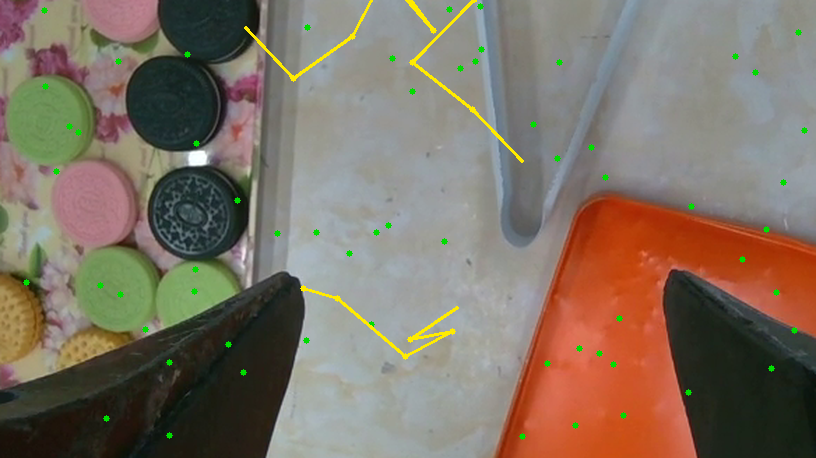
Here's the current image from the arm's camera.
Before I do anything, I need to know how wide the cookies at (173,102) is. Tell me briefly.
The real width of the cookies at (173,102) is roughly 48mm.

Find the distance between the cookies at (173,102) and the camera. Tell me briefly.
The range from the camera to the cookies at (173,102) is 285mm.

